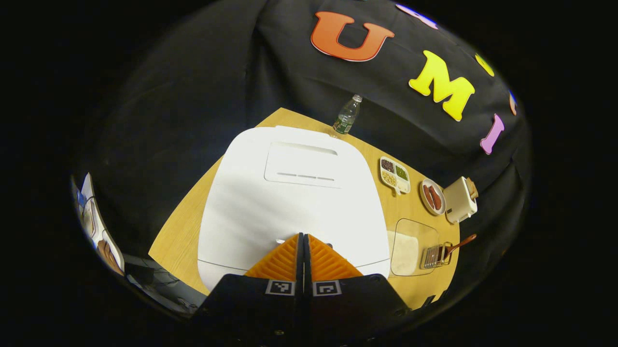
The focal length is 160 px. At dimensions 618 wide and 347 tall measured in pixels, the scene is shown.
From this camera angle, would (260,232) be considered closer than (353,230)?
Yes

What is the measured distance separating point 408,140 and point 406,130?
57 millimetres

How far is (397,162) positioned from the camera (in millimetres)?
581

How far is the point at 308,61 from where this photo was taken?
1.428 ft

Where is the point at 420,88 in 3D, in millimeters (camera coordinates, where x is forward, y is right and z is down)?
(391, 448, -384)

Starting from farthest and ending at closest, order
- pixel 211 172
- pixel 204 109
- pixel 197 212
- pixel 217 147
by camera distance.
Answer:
pixel 217 147, pixel 204 109, pixel 211 172, pixel 197 212

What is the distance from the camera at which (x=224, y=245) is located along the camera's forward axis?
0.121 metres

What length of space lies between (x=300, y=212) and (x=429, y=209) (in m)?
0.546

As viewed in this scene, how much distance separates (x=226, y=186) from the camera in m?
0.164

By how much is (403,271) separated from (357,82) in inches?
28.17

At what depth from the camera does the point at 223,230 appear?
0.131 metres

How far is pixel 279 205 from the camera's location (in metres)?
0.168

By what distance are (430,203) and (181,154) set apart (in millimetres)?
1072

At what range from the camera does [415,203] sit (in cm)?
44.8

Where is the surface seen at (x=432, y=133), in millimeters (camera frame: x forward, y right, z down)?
(511, 575, -211)

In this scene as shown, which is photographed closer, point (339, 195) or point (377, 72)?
point (339, 195)

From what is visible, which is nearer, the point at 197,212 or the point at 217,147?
the point at 197,212

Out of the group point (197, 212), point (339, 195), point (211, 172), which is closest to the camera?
point (339, 195)

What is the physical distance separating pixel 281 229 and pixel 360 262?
0.099 meters

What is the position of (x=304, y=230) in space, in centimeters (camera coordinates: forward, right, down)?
(15.5, -0.4, 6.9)

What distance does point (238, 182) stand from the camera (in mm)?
172

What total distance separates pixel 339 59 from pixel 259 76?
1.129 ft

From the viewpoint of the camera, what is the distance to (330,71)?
17.89 inches
